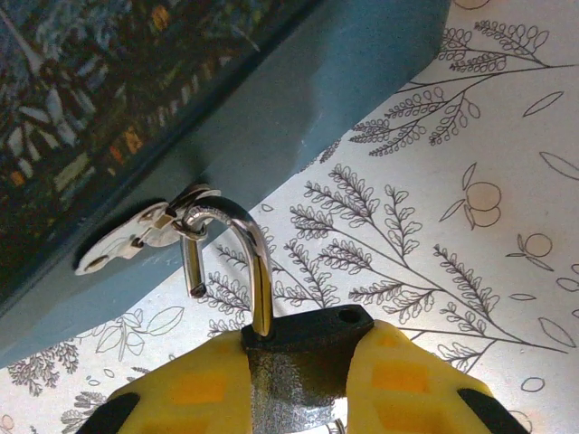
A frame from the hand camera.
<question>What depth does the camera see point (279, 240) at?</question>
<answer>12.5 centimeters from the camera.</answer>
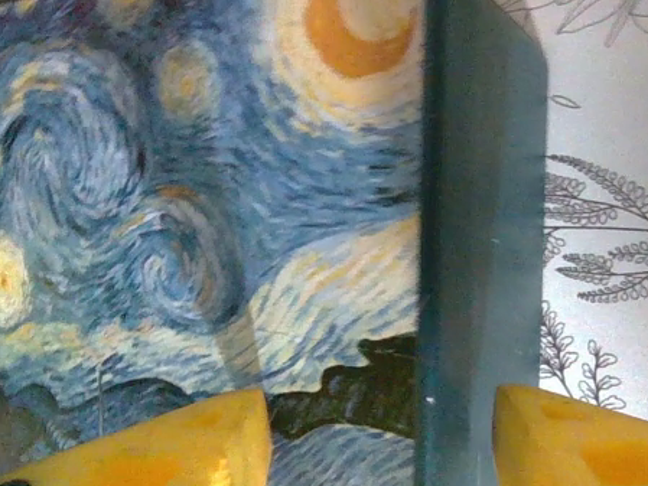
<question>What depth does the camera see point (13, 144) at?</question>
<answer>13.6 centimeters from the camera.</answer>
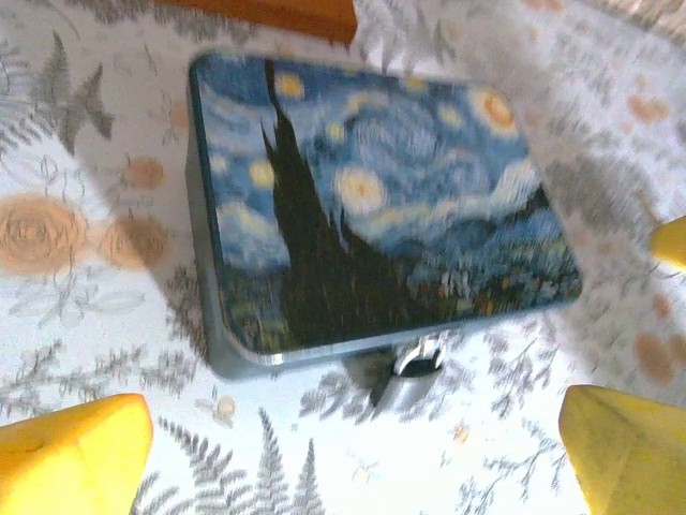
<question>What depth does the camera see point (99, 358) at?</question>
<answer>17.8 centimeters from the camera.</answer>
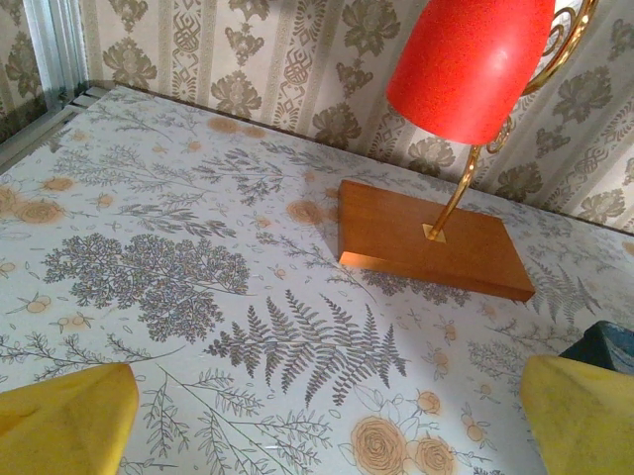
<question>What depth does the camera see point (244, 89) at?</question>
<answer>51.2 centimeters from the camera.</answer>
